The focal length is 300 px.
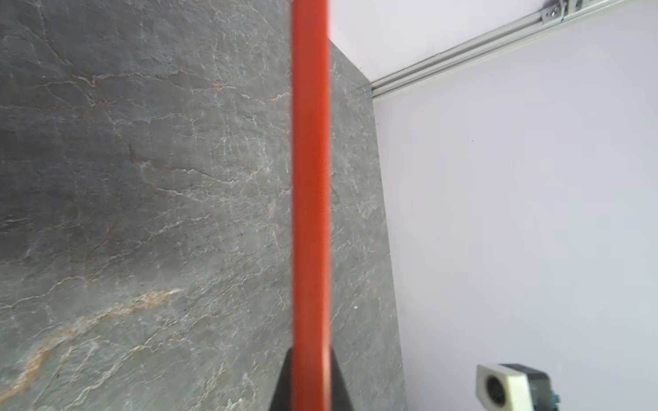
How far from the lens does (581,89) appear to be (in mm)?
598

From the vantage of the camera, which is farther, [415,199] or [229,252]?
[415,199]

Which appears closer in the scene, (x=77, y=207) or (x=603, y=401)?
(x=77, y=207)

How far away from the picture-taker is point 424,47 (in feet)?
2.221

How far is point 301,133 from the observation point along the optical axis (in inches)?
1.97

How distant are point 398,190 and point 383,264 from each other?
0.202m

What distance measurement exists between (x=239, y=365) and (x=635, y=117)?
72.8 centimetres

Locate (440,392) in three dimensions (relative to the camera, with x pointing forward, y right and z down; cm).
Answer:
(69.1, 23.7, 38.0)

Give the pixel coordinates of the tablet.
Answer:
(310,161)

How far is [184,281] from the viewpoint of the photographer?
25.1 centimetres

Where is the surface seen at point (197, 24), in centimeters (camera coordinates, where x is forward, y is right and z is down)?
(29.9, -14.0, -18.0)

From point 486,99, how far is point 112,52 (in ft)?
2.266

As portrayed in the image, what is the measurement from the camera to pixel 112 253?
0.674 ft

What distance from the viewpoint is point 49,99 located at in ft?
0.600

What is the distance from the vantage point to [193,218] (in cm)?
26.7

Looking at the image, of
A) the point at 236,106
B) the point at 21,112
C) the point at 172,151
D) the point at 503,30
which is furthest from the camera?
the point at 503,30

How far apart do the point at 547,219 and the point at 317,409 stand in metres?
0.696

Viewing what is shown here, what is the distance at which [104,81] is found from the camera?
0.214 meters
